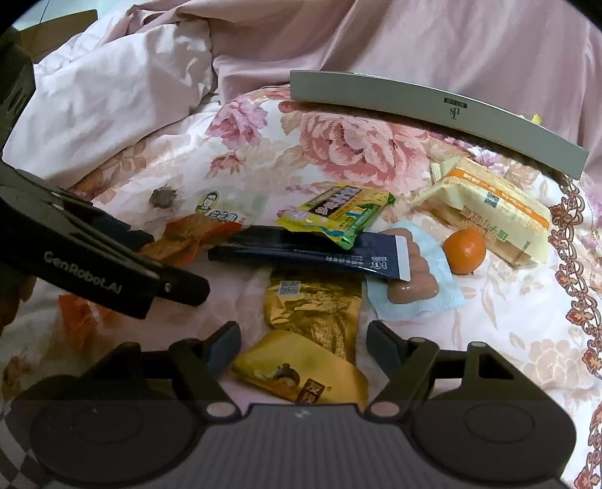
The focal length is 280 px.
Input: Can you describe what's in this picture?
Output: A black gripper is over a floral bed cover scattered with snack packets, a small round orange item and a long grey object, while another gripper arm reaches in from the left.
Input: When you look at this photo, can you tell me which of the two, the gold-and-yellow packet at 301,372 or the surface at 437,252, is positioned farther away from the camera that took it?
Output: the surface at 437,252
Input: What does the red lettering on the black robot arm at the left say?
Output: The lettering is white; it reads "GenRobot.AI".
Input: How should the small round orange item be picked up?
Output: Close the gripper gently around its sides so it doesn't get squashed or roll away.
